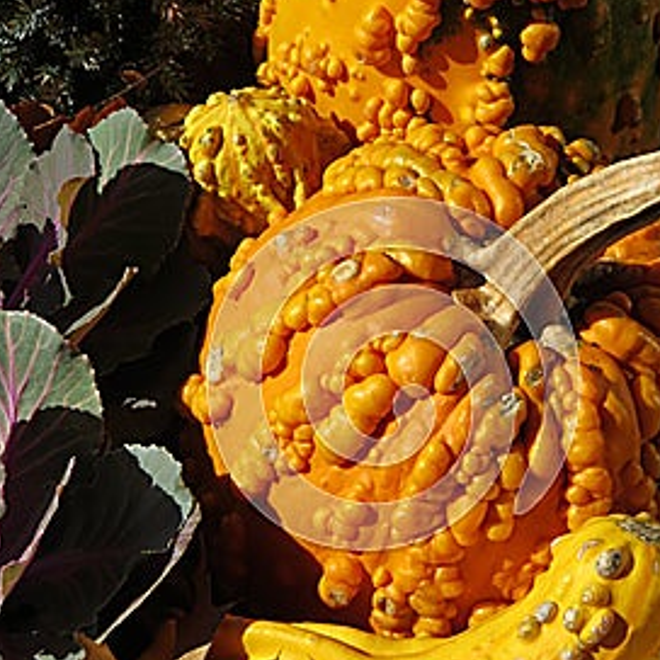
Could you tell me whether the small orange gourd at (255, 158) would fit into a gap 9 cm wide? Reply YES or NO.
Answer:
YES
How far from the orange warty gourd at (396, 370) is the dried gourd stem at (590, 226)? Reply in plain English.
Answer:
Just about 8.5 cm.
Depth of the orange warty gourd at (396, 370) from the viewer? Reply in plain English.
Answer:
The camera is 80.6 cm from the orange warty gourd at (396, 370).
